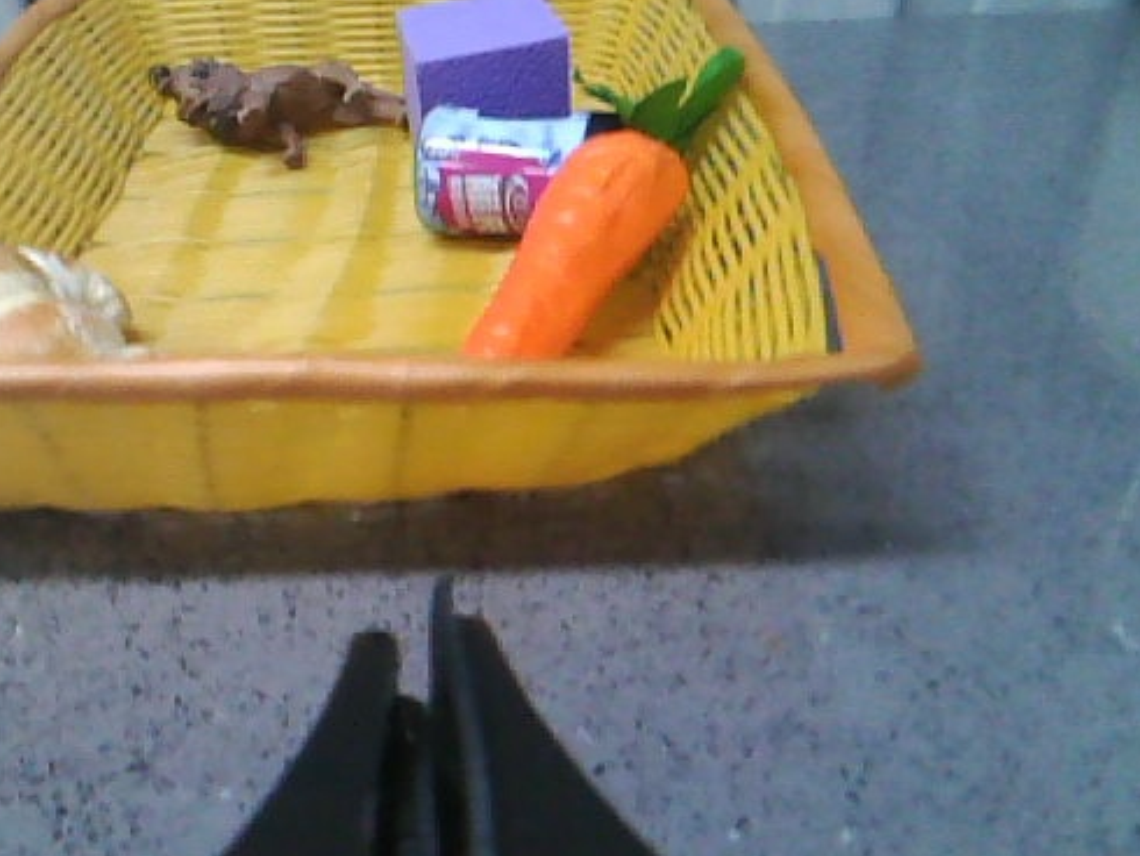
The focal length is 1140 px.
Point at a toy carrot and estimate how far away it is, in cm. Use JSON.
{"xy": [603, 208], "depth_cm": 33.6}
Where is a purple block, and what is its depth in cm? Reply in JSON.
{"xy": [489, 54], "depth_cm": 42.9}
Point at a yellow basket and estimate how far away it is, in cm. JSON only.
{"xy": [303, 312], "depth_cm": 39.2}
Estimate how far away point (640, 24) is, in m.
0.53
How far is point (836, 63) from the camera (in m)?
0.61
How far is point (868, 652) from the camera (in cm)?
25.2
